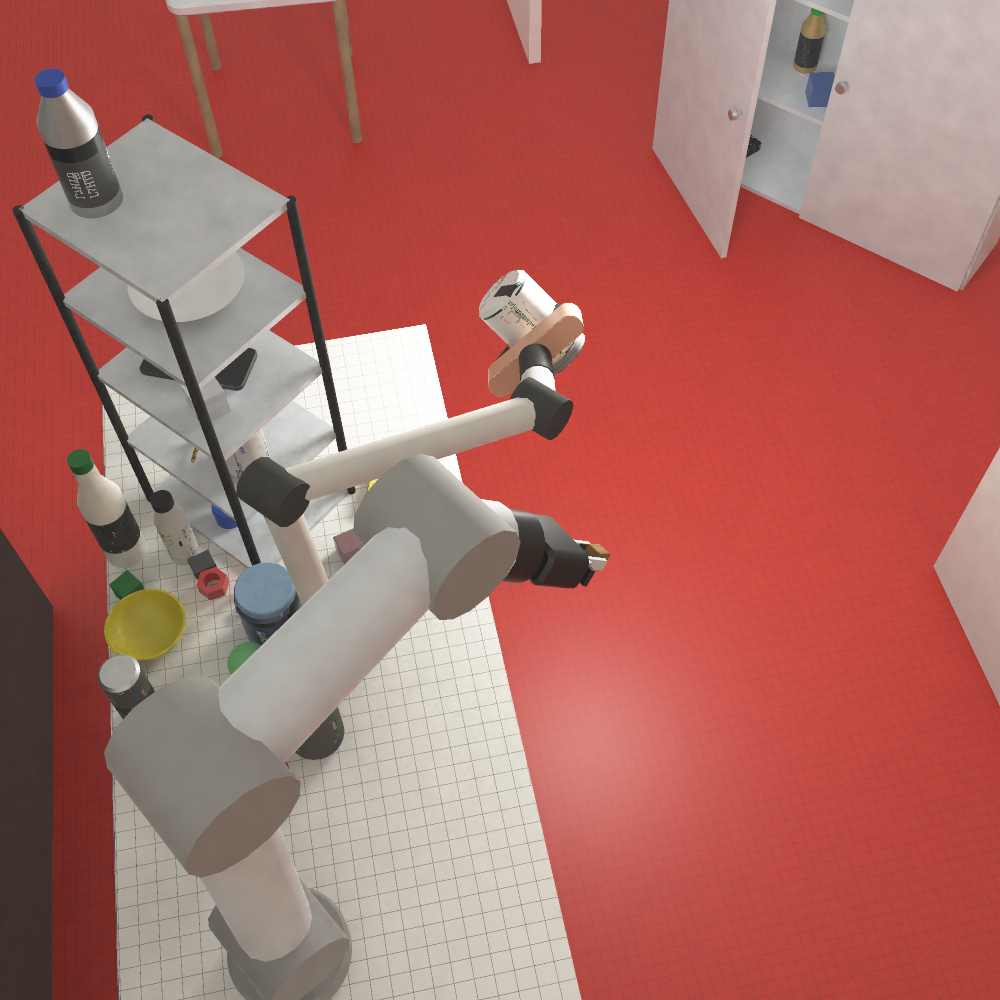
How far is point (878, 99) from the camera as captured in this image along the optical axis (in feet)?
8.857

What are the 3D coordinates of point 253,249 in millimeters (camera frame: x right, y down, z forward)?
(-628, -638, 3054)

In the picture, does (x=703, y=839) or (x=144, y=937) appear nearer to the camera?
(x=144, y=937)

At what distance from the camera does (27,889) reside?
6.660 feet

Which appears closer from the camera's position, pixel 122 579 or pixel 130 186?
pixel 130 186

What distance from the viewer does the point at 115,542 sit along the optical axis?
66.34 inches

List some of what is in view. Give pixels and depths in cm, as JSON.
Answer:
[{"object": "nut", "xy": [209, 577], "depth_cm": 171.9}, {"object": "can", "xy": [124, 683], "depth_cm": 149.2}]

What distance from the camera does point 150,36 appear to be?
3555mm

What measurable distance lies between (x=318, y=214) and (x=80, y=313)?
1.763 m

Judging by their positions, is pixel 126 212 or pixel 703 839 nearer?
pixel 126 212

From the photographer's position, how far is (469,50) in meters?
3.495

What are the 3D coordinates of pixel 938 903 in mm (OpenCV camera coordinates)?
(776, 714, 2122)

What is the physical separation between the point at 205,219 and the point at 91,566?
4.616 feet

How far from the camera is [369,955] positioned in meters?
1.435

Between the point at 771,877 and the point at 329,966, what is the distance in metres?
1.052

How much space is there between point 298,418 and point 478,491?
3.163 ft

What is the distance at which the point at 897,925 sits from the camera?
2.102m

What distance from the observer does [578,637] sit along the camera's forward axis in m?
2.425
